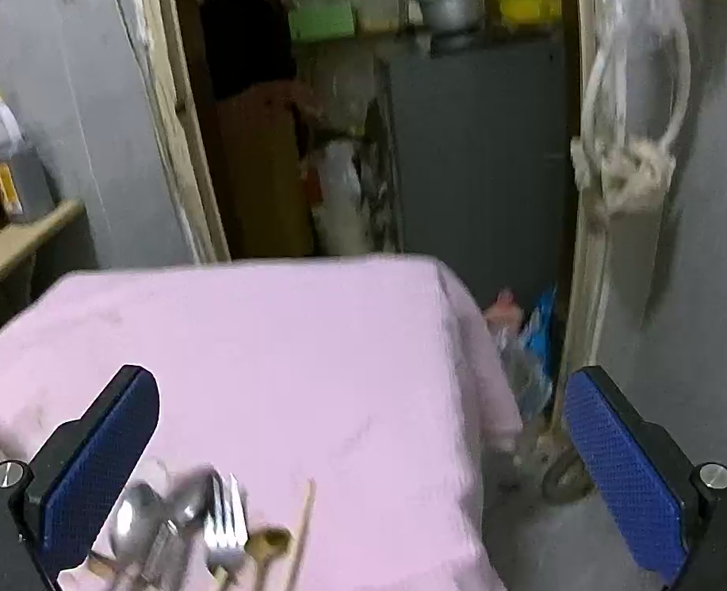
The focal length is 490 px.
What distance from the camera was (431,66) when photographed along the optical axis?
977 mm

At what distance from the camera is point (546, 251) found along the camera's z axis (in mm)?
1237

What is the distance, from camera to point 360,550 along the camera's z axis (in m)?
0.245

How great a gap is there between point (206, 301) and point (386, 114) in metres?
0.813

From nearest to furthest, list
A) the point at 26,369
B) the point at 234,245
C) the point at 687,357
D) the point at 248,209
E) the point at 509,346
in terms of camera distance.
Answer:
the point at 26,369 → the point at 687,357 → the point at 234,245 → the point at 509,346 → the point at 248,209

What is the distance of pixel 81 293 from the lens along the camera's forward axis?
497mm

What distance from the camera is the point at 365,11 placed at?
1.700 metres

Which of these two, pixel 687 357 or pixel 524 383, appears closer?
pixel 687 357

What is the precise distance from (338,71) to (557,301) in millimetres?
1299

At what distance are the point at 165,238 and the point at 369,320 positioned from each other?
1.884 ft

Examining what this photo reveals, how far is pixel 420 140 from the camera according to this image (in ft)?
3.504

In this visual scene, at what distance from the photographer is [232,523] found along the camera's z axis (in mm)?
263

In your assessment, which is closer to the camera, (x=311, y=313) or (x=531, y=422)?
(x=311, y=313)

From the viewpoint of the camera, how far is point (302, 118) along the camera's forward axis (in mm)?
1735

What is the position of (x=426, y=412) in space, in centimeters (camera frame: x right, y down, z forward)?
(4.3, 8.1, 33.0)

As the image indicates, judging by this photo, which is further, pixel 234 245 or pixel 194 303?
pixel 234 245

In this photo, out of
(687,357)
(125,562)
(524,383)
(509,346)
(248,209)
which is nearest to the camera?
(125,562)

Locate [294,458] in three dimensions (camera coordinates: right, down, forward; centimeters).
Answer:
(-4.4, 10.7, 30.6)

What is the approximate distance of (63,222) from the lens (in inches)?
29.57

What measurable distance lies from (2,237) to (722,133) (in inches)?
45.82

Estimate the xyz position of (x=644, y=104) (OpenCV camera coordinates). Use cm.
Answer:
(43.0, -27.5, 60.9)

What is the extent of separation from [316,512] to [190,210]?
674 mm

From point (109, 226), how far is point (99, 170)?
0.112m
